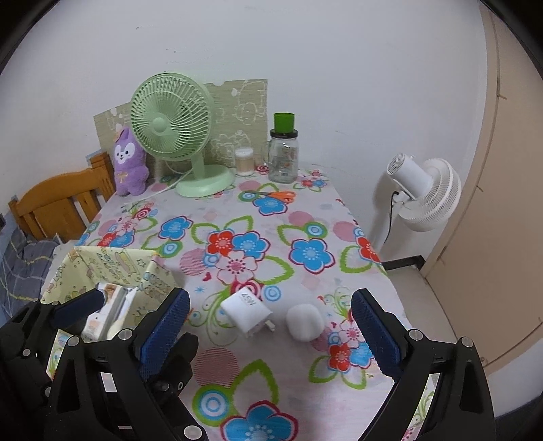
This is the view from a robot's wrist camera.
### Depth of the yellow patterned box at (102, 265) from the viewer? Reply in plain English.
Estimated at 24.8 cm.

### Work out whether the white floor fan at (424, 190) or the surface at (249, 298) is the more distant one. Reply in plain English.
The white floor fan at (424, 190) is further away.

### Depth reading at the white rounded case at (304, 321)? Reply in plain English.
The depth is 24.6 cm.

